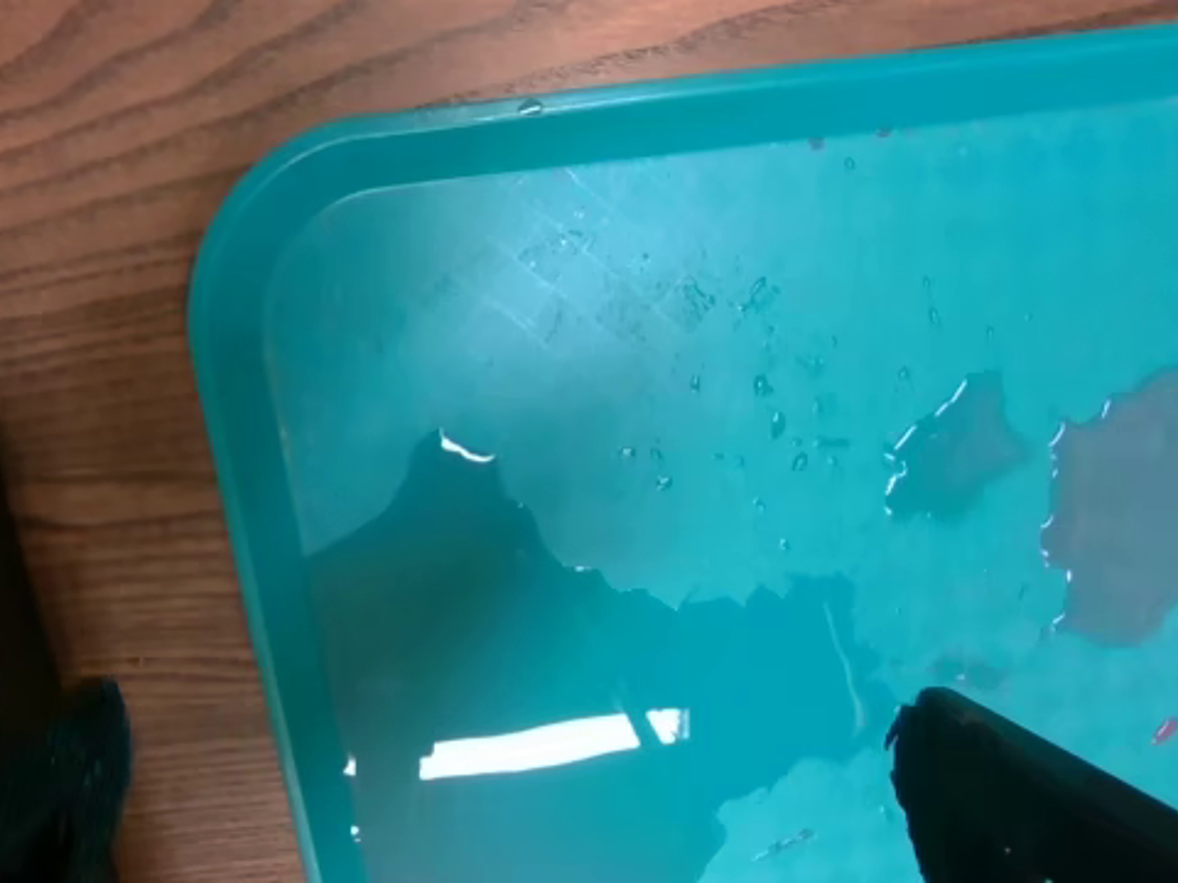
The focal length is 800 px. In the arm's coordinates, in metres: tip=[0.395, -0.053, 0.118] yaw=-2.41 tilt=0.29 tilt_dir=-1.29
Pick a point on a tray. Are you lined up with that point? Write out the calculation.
Tray: pixel (744, 381)
Going straight down, the gripper lands at: (453, 477)
Gap right in the picture ~ 0.081 m
Gap up in the picture ~ 0.026 m
Picture right, in the arm's axes = (cos(yaw), sin(yaw)) = (cos(-2.41), sin(-2.41)) = (-0.744, -0.668)
Picture up, in the arm's axes = (-sin(yaw), cos(yaw)) = (0.668, -0.744)
Move = gap right * picture right + gap up * picture up = 0.081 * (-0.744, -0.668) + 0.026 * (0.668, -0.744) = (-0.043, -0.073) m
New position = tip + move = (0.395, -0.053) + (-0.043, -0.073) = (0.352, -0.126) m
Length of the move = sqrt((-0.043)**2 + (-0.073)**2) = 0.085 m
Lined up (within 0.02 m)? 0.085 >= 0.02, so no
